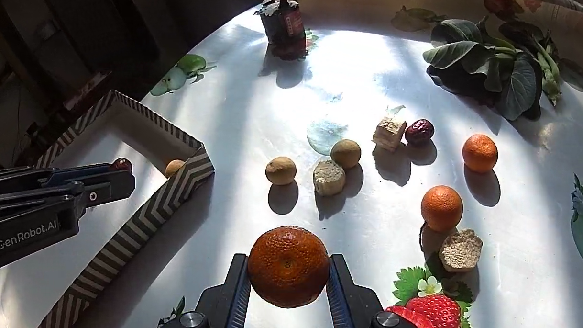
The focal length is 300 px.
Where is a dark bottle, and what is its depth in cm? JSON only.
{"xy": [284, 21], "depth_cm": 35.7}
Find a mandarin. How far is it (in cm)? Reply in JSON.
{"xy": [289, 266], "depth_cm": 10.6}
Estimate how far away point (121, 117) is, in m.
0.363
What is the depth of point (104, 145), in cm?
33.8
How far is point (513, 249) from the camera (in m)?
0.167
